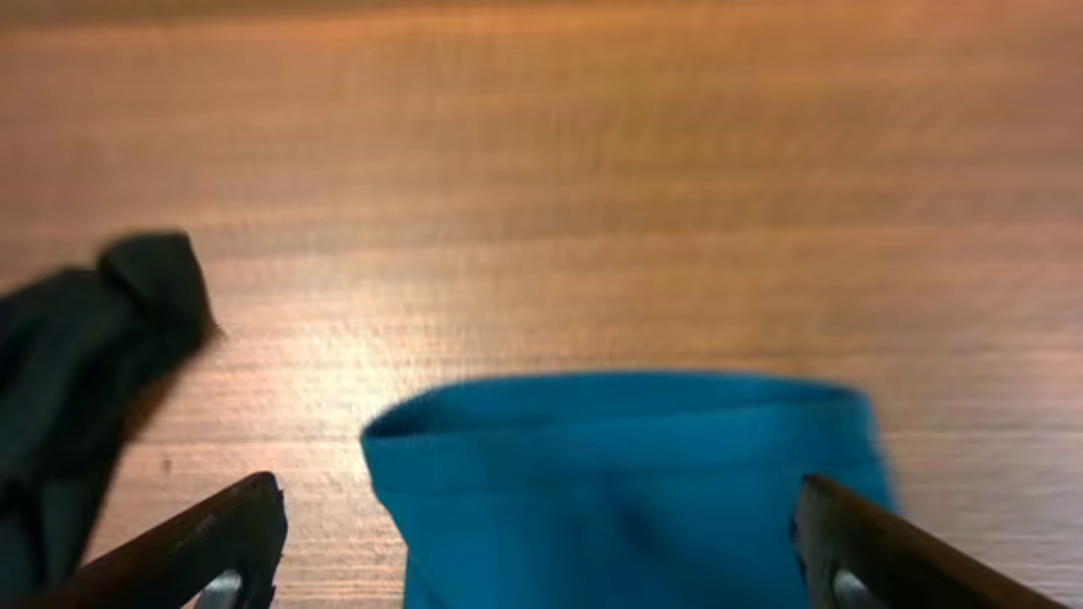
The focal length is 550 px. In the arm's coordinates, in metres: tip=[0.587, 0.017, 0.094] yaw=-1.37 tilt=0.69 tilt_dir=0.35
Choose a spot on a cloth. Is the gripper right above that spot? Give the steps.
Cloth: pixel (584, 491)
Where the gripper would land: (574, 464)
Error right in the image ≈ 0.003 m
Error up in the image ≈ -0.009 m
Image right, in the arm's axes = (cos(yaw), sin(yaw)) = (cos(-1.37), sin(-1.37)) = (0.199, -0.980)
Image up, in the arm's axes = (-sin(yaw), cos(yaw)) = (0.980, 0.199)
Move = error right × image right + error up × image up = 0.003 × (0.199, -0.980) + (-0.009) × (0.980, 0.199) = (-0.008, -0.005) m
New position = tip + move = (0.587, 0.017) + (-0.008, -0.005) = (0.579, 0.012) m
Distance to move = √((-0.008)² + (-0.005)²) = 0.009 m
Lined up (within 0.02 m)? 0.009 < 0.02, so yes
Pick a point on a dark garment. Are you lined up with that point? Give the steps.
Dark garment: pixel (104, 327)
Where the gripper would land: (574, 464)
Error right in the image ≈ -0.169 m
Error up in the image ≈ 0.047 m
Image right, in the arm's axes = (cos(yaw), sin(yaw)) = (cos(-1.37), sin(-1.37)) = (0.199, -0.980)
Image up, in the arm's axes = (-sin(yaw), cos(yaw)) = (0.980, 0.199)
Move = error right × image right + error up × image up = -0.169 × (0.199, -0.980) + 0.047 × (0.980, 0.199) = (0.012, 0.175) m
New position = tip + move = (0.587, 0.017) + (0.012, 0.175) = (0.599, 0.192) m
Distance to move = √(0.012² + 0.175²) = 0.175 m
Lined up (within 0.02 m)? 0.175 ≥ 0.02, so no
